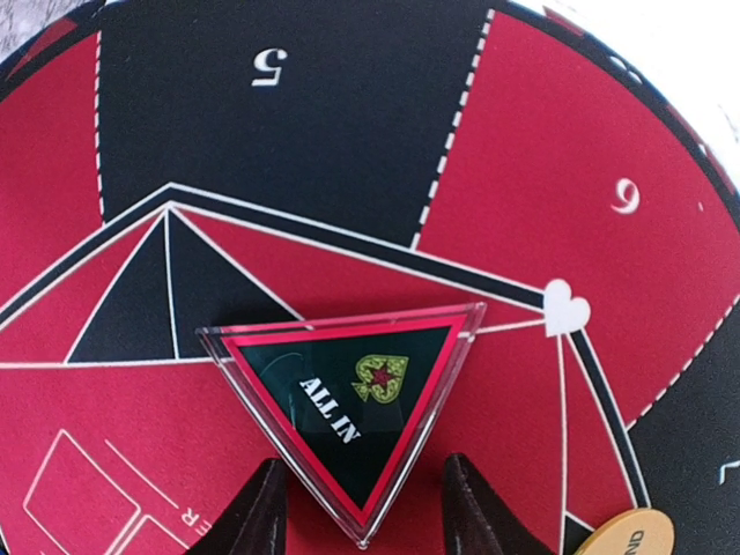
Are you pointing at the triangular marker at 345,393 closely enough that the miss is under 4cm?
yes
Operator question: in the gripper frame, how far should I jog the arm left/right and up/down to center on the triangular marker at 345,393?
left by 0.5cm, then up by 2.1cm
